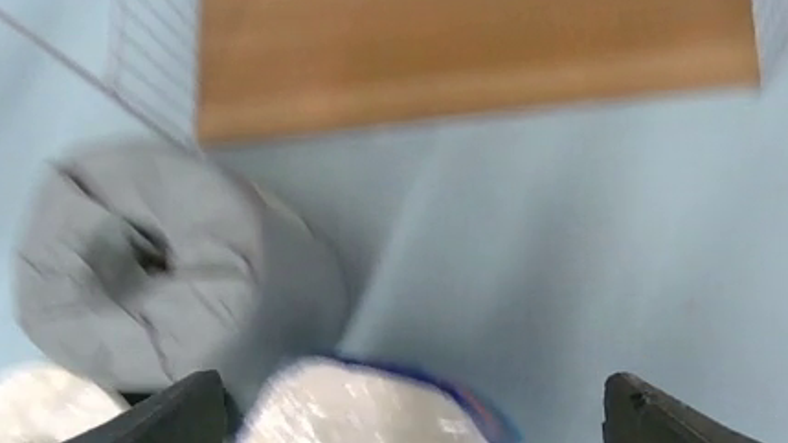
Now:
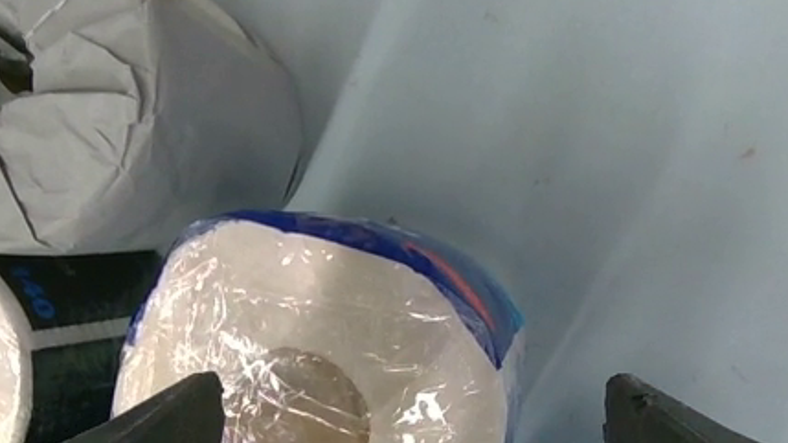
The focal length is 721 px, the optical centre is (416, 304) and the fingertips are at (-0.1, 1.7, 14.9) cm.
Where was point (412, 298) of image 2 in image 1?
[442, 415]
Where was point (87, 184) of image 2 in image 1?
[209, 338]
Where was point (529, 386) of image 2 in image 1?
out of view
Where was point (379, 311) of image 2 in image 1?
[418, 424]
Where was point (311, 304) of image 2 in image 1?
[368, 419]
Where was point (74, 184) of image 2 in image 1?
[199, 338]
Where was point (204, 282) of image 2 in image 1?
[290, 403]
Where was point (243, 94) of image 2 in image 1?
[310, 271]
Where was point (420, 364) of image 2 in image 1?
out of view
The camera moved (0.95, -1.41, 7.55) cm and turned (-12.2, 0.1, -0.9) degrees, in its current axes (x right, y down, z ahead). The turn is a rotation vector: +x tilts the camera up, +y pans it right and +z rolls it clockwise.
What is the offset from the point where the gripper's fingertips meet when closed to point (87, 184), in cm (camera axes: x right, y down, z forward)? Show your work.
In image 1: (209, 338)
Lens distortion: small
Corrected for the turn = (209, 338) rotated by (12.2, -0.1, 0.9) degrees = (206, 180)
Parallax in x = 206 − 87 = 119 px
Pixels from centre = 206 − 416 = -210 px
Depth = (focal length × move right − pixels from centre × move ahead) / parallax = (721 × 0.95 − (-210) × 7.55) / 119 = (684.95 − (-1585.5)) / 119 = 2270.45 / 119 = 19.1 cm
Right of the camera = (x − centre x) × depth / focal length = (87 − 416) × 19.1 / 721 = -8.7 cm
Down from the camera = (y − centre y) × depth / focal length = (184 − 304) × 19.1 / 721 = -3.2 cm
From the fingertips = (right, down, depth) − fingertips = (-8.7, -3.2, 19.1) − (-0.1, 1.7, 14.9) = (-8.6, -4.9, 4.2) cm
Between the fingers? no
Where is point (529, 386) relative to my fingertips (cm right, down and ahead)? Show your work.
In image 1: out of view, so can't triangulate
Estimated depth ≈ 27.7 cm
Right of the camera = (x − centre x) × depth / focal length = (529 − 416) × 27.7 / 721 = 4.3 cm
Down from the camera = (y − centre y) × depth / focal length = (386 − 304) × 27.7 / 721 = 3.2 cm
From the fingertips = (right, down, depth) − fingertips = (4.3, 3.2, 27.7) − (-0.1, 1.7, 14.9) = (4.4, 1.5, 12.8) cm
Between the fingers? no
